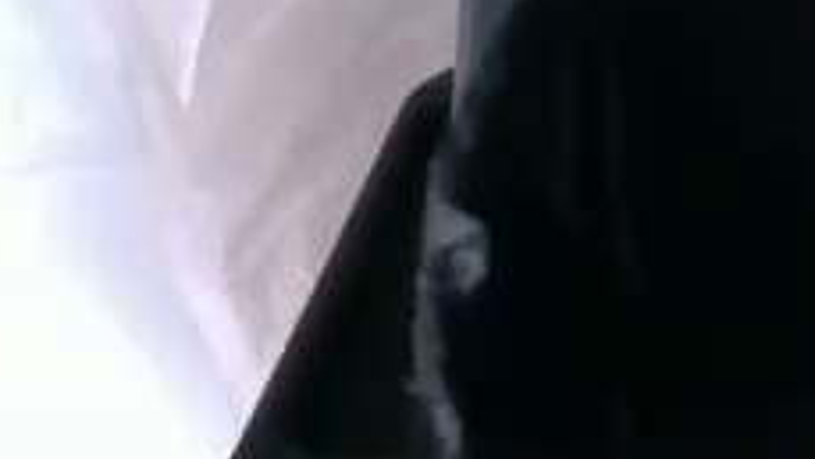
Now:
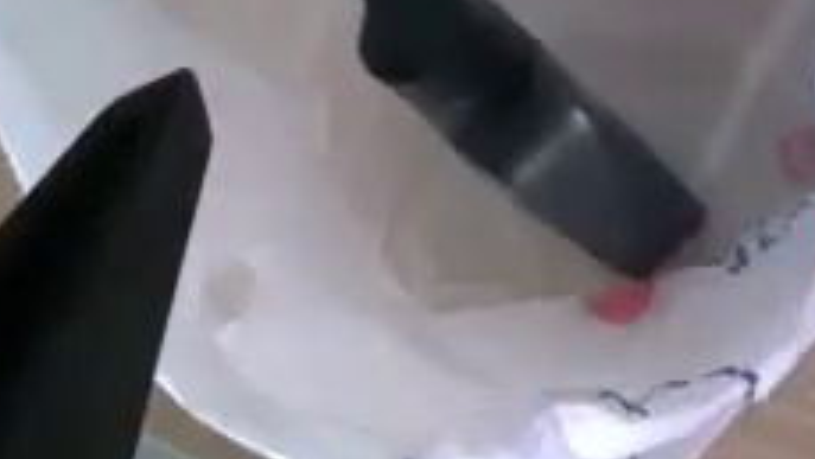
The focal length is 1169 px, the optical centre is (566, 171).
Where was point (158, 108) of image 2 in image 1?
on the gripper
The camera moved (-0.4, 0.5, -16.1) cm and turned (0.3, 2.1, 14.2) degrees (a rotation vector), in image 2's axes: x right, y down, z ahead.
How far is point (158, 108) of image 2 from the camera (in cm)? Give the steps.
Match in image 1: it moves with the camera, so can't triangulate
Depth ~ 11.3 cm
